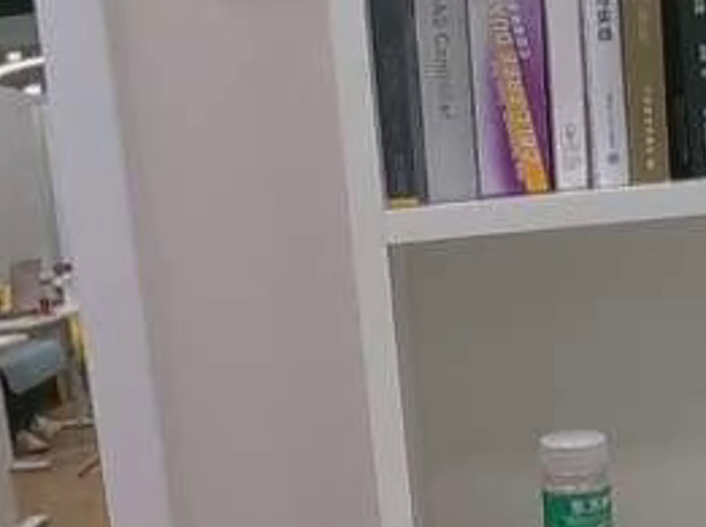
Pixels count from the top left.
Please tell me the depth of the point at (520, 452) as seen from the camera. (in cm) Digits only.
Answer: 80.4
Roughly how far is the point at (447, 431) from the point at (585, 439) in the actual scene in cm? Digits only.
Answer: 21.5
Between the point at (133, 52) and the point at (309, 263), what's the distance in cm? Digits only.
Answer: 20.4
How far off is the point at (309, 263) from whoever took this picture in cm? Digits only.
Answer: 81.3
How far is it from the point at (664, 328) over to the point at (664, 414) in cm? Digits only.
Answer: 6.5
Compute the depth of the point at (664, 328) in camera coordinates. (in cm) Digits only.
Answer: 78.9
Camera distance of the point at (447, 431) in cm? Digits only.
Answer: 80.9
